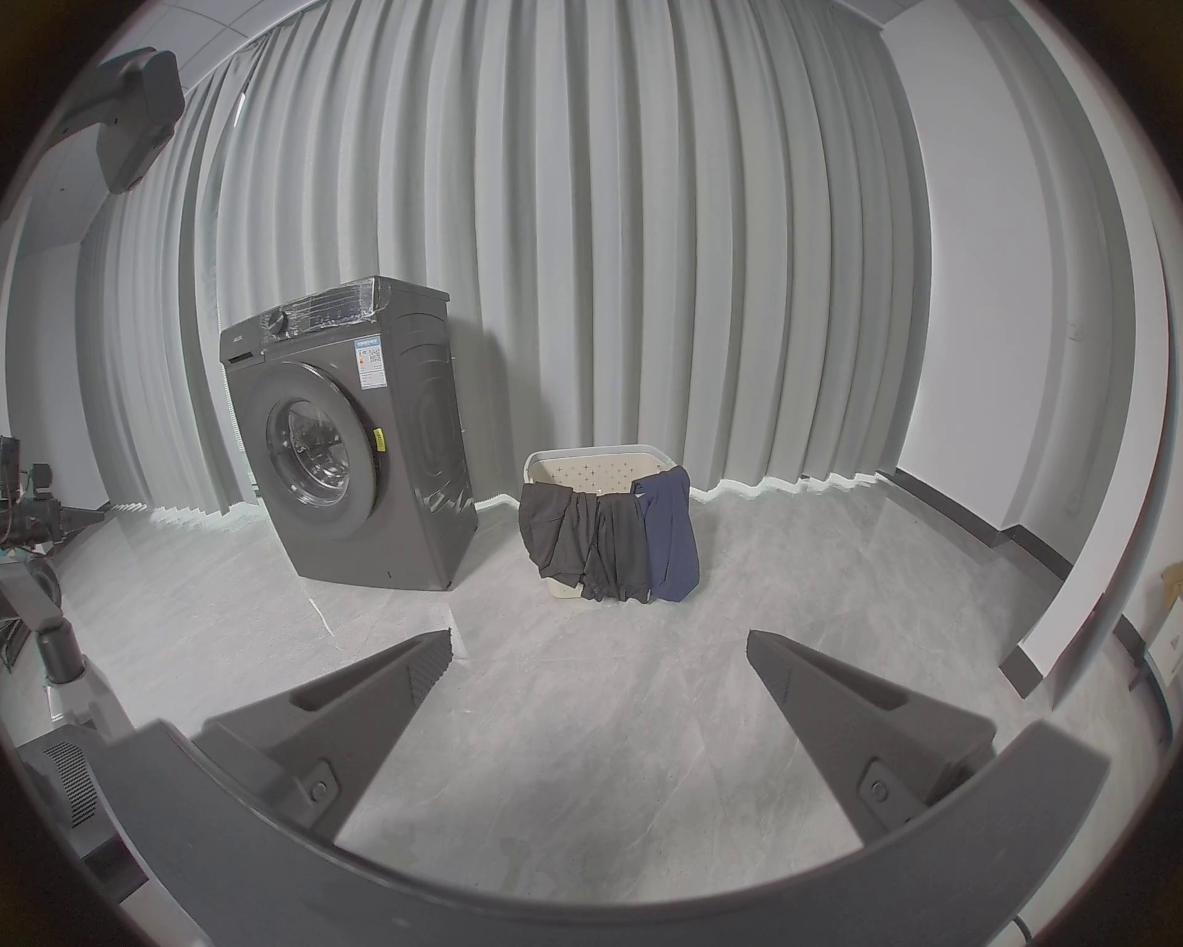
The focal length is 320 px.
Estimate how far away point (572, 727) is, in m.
0.533
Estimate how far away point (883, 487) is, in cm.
141.4
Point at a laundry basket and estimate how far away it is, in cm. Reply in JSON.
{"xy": [597, 471], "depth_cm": 98.2}
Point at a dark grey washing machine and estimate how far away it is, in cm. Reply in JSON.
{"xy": [342, 386], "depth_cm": 60.8}
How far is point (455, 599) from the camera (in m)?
0.858
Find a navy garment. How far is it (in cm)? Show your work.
Position in the image: (663, 494)
Edge pixels: (646, 540), (692, 531)
Apparent size = sqrt((692 - 646)**2 + (540 - 531)**2) = 47 px
Real size ~ 11.3 cm
Distance from the camera = focal length * real size / apparent size = 320 * 11.3 / 47 = 76.9 cm
